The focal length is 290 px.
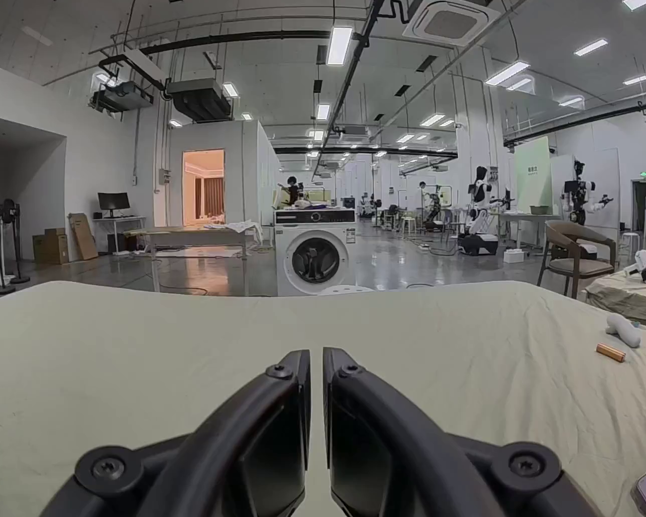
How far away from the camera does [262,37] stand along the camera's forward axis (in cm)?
366.7

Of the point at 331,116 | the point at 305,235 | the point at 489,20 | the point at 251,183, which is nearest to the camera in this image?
the point at 305,235

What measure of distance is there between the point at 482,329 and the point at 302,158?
8.272 metres

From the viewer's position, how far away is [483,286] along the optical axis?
0.967 meters

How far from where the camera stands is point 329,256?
2.244 m

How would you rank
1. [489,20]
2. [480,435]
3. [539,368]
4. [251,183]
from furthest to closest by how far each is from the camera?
[251,183] > [489,20] > [539,368] > [480,435]

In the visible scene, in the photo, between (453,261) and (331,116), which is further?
(331,116)

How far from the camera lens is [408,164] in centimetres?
803.6

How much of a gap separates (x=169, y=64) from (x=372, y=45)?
5233 millimetres

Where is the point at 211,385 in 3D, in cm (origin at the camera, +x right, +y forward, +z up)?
(-18.9, 43.9, -22.1)

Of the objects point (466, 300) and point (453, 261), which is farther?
point (453, 261)

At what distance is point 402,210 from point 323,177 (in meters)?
2.490

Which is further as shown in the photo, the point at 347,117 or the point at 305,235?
the point at 347,117

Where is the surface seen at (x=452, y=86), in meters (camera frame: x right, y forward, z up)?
(3.884, 6.844, 4.992)

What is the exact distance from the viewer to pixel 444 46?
5.864 metres

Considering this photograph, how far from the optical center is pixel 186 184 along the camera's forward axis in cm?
692.0

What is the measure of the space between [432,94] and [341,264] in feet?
26.829

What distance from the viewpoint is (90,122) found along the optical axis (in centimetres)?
408.6

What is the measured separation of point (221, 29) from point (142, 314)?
6.989 metres

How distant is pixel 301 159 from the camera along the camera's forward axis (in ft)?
26.864

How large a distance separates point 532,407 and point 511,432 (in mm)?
71

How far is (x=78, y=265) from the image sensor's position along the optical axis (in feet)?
12.382

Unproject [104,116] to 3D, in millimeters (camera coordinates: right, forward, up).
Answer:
(-4813, 4493, 2952)
